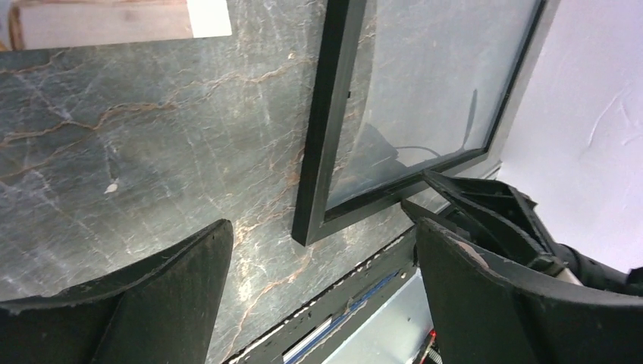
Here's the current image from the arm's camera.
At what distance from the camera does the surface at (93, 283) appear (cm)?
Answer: 7.8 centimetres.
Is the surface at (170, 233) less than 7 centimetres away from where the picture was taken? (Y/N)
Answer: N.
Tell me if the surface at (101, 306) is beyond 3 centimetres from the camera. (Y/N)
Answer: Y.
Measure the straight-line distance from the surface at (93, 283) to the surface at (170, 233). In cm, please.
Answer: 8.6 centimetres.
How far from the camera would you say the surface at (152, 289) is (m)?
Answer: 0.079 metres.
